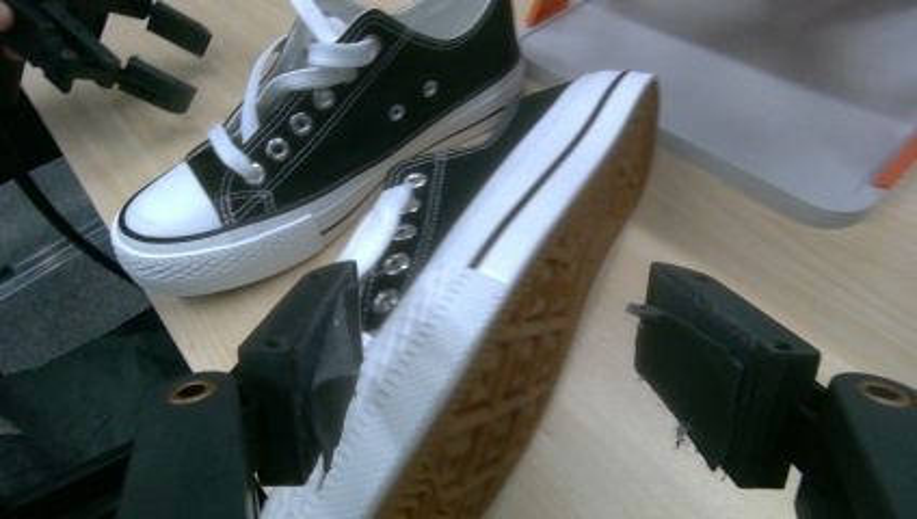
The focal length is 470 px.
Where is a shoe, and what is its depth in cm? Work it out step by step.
Location: (383, 85)
Opposite edges: (261, 59), (365, 200)
Apparent span = sqrt((365 - 261)^2 + (200 - 59)^2) = 175 px
Physical span ≈ 8.2 cm
Depth = focal length * physical span / apparent span = 470 * 8.2 / 175 = 22.0 cm
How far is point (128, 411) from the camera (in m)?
0.309
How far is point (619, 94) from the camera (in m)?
0.189
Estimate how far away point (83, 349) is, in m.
0.373
